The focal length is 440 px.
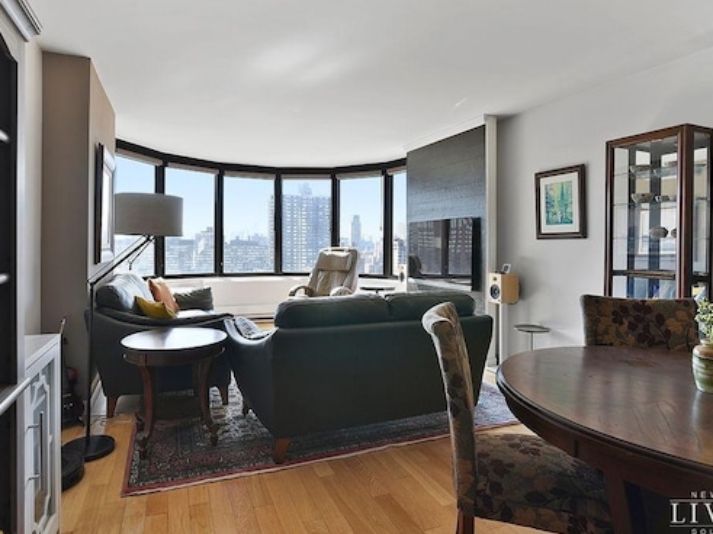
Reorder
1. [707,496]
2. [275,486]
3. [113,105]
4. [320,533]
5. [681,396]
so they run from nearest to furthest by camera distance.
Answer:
[707,496]
[681,396]
[320,533]
[275,486]
[113,105]

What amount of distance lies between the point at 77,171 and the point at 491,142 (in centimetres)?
371

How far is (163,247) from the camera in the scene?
639 cm

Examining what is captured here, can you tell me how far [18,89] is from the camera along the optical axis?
121 cm

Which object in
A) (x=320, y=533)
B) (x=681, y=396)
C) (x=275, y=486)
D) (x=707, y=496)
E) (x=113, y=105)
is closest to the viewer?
(x=707, y=496)

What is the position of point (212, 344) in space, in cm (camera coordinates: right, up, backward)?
(-86, -46, -259)

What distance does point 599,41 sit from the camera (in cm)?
278

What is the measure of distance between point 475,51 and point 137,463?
3.26 m

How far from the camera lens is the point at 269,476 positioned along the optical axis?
2306 mm

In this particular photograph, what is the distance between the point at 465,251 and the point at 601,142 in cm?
164

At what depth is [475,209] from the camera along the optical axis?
184 inches

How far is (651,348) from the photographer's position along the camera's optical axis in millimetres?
2050

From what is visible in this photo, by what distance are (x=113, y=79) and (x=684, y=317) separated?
4059mm

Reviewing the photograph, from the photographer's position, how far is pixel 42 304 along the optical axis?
3.00m

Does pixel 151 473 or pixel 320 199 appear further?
pixel 320 199

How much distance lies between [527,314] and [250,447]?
2.90 metres

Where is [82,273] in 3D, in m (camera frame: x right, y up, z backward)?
(-1.97, -0.05, -3.09)

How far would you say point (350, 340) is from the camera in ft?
8.13

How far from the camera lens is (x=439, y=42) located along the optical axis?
2785 mm

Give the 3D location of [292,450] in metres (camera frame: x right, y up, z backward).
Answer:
(-0.38, -1.08, -2.59)

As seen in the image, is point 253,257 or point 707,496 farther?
point 253,257

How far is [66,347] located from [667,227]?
4207mm

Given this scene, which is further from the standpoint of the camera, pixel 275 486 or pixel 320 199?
pixel 320 199
